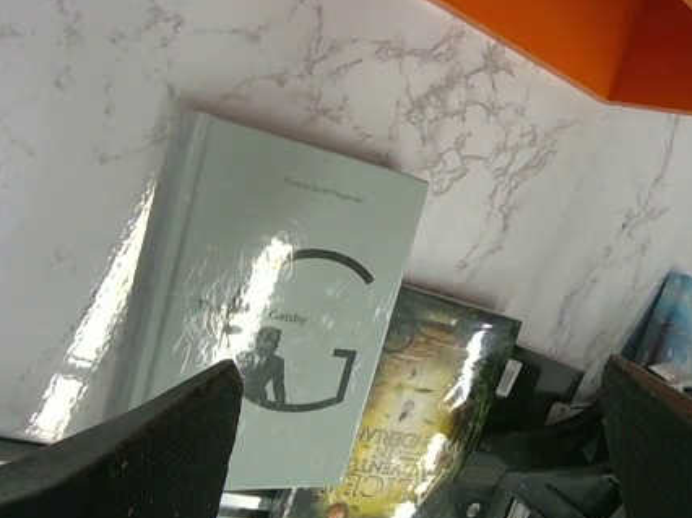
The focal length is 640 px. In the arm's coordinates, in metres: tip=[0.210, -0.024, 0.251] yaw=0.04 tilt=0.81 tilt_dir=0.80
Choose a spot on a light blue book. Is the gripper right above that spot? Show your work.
Light blue book: at (278, 241)
Going straight down, the gripper lands at: (138, 191)
Error right in the image ≈ 0.068 m
Error up in the image ≈ -0.035 m
Image right, in the arm's axes = (cos(yaw), sin(yaw)) = (cos(0.04), sin(0.04)) = (0.999, 0.040)
Image up, in the arm's axes = (-sin(yaw), cos(yaw)) = (-0.040, 0.999)
Move = error right × image right + error up × image up = 0.068 × (0.999, 0.040) + (-0.035) × (-0.040, 0.999) = (0.069, -0.032) m
Target = tip + move = (0.210, -0.024) + (0.069, -0.032) = (0.279, -0.056) m
Distance to move = √(0.069² + (-0.032)²) = 0.076 m
Lined up (within 0.02 m)? 0.076 ≥ 0.02, so no
